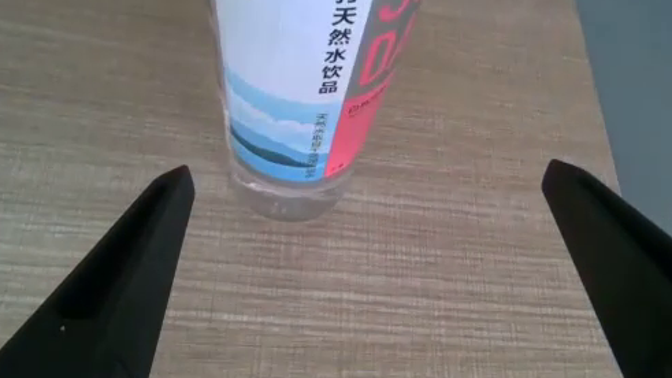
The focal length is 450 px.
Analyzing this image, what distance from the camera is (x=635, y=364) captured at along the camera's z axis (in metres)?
0.08

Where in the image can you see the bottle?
(304, 80)

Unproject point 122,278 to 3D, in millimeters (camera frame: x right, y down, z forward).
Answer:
(-39, 16, 79)

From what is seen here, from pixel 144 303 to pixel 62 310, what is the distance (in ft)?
0.05

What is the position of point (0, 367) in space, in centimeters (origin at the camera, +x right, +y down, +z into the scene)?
(-5.0, 2.7, 6.3)

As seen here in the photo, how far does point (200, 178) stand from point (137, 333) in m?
0.14

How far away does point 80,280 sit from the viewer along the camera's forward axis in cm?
7.8

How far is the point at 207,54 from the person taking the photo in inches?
9.76

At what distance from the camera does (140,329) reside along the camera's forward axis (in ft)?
0.27

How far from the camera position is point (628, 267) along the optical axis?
0.283ft

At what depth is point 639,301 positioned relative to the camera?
83 mm

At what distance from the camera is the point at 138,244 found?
0.287 feet

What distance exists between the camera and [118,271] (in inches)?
3.20
